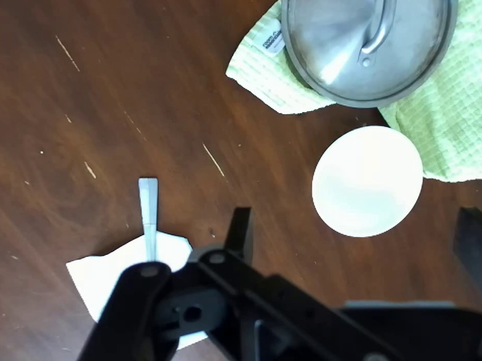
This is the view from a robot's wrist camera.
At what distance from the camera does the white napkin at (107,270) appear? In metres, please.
roughly 0.441 m

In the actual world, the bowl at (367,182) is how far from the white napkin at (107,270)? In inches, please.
roughly 12.9 in

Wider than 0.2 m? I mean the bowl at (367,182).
no

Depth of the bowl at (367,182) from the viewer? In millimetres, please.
roughly 470 mm

